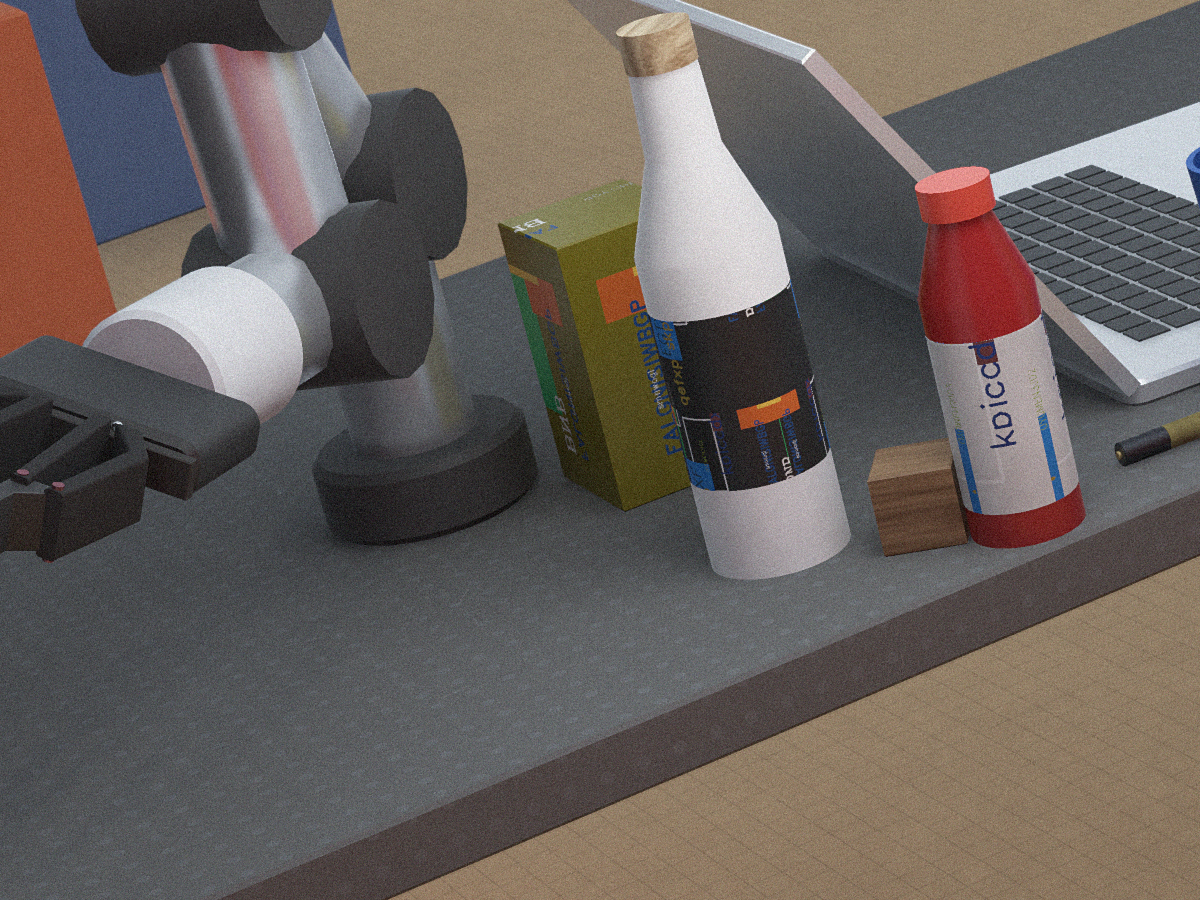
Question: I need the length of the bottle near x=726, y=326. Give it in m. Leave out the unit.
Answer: 0.24

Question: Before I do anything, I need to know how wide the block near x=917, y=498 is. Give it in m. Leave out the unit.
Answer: 0.04

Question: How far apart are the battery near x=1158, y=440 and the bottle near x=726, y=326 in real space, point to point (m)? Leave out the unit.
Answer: 0.20

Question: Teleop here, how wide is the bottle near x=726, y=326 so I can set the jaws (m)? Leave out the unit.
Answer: 0.06

